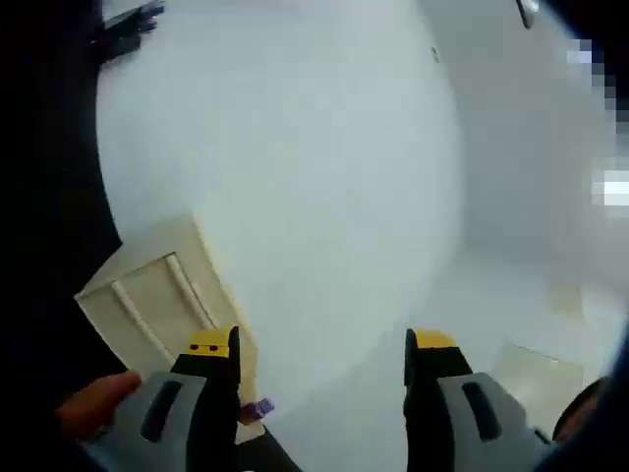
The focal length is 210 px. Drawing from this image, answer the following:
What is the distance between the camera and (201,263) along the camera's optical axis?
0.486ft

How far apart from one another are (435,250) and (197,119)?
1067 mm

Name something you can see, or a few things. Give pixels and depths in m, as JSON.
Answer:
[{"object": "wall", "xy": [314, 147], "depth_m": 0.423}, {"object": "organizer", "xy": [157, 295], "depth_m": 0.128}, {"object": "purple cap", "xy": [259, 407], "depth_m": 0.254}]

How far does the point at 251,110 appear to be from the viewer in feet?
1.063

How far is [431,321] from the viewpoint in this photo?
813mm

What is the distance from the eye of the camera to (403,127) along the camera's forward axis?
0.605m

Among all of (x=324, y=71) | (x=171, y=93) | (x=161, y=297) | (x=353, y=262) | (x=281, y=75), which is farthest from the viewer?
(x=353, y=262)

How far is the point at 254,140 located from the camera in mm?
343

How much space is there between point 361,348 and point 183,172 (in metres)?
0.790

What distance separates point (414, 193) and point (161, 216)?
2.484 feet

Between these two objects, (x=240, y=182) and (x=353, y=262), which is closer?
(x=240, y=182)

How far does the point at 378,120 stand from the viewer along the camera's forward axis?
20.68 inches

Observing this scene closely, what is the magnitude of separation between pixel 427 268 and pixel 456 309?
270 millimetres

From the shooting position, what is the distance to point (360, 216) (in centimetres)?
54.7

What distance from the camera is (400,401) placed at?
513 millimetres

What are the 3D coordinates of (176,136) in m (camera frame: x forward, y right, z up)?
(0.258, -0.238, 0.167)

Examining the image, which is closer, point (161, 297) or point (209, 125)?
point (161, 297)

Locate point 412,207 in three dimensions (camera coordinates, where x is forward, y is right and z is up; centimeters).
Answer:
(70.8, 34.4, 10.5)
